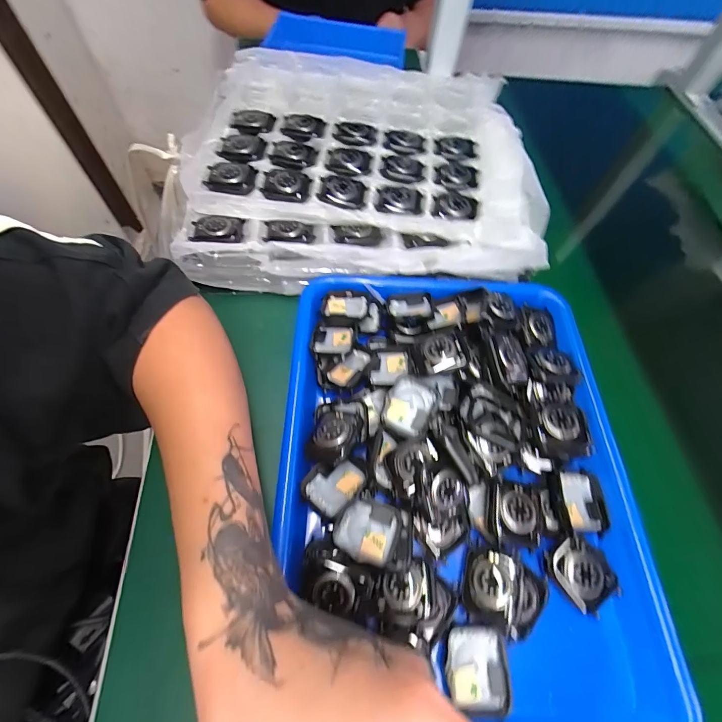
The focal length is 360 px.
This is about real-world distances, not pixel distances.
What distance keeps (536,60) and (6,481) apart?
1422 millimetres

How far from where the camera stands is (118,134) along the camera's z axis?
106.3 centimetres

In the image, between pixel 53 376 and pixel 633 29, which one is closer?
pixel 53 376

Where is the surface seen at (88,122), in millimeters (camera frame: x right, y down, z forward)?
(-797, -696, 1047)

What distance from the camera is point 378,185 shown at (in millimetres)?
355

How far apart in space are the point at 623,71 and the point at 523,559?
5.019 feet

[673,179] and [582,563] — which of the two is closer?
[582,563]

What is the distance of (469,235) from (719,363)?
0.853m

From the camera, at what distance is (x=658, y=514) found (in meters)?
0.837

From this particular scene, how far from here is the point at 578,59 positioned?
3.474 feet

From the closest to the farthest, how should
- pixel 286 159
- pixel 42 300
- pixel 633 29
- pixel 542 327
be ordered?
1. pixel 42 300
2. pixel 542 327
3. pixel 286 159
4. pixel 633 29

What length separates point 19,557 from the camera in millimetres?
247

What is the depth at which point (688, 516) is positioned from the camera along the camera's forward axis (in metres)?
0.801

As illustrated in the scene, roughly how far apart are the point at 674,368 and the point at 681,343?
62 millimetres

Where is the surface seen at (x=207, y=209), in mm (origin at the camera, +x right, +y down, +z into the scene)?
(-145, -144, 340)

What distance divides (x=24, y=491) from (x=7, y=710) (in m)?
0.131

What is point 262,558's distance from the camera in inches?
6.53

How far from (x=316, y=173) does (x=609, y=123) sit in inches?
24.61

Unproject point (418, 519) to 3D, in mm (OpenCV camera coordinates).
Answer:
(41, 113, 255)

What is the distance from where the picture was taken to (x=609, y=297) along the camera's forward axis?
35.16 inches

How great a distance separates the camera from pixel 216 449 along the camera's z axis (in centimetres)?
19.0

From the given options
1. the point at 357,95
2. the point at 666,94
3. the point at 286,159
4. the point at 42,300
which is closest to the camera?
the point at 42,300

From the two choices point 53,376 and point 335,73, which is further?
point 335,73
